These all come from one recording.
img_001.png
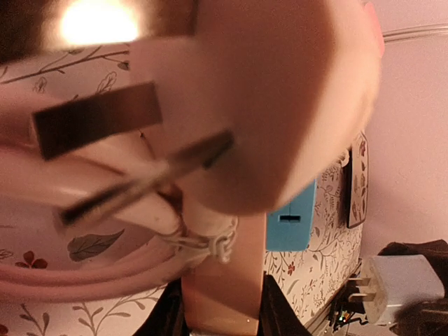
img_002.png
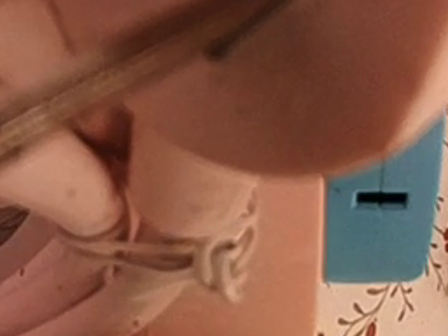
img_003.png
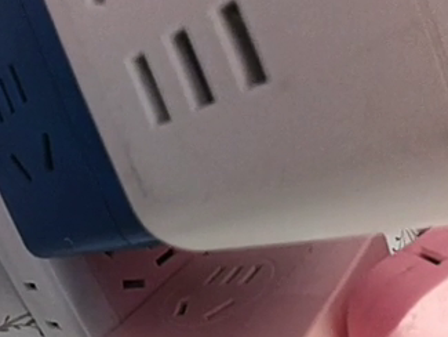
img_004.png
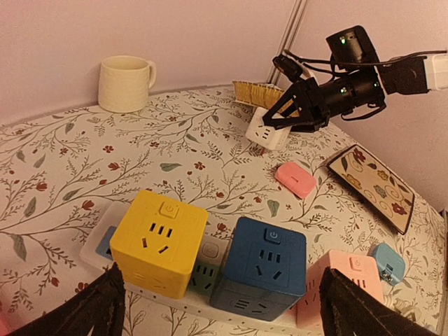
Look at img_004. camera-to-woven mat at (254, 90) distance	60 cm
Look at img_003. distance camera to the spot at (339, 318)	9 cm
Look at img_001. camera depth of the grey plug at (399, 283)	9 cm
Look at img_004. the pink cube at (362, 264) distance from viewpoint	17 cm
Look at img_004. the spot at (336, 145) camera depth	55 cm
